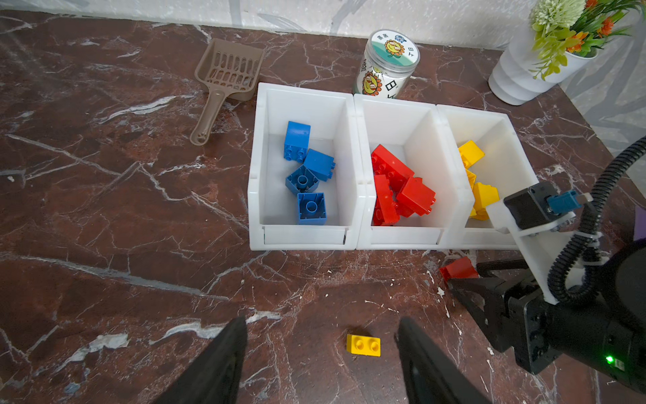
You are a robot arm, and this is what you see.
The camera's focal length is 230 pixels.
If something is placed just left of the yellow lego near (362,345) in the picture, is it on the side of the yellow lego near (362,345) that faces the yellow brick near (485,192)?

no

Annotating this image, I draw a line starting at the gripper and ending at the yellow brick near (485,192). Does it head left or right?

right

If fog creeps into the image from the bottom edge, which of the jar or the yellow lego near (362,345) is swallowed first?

the yellow lego

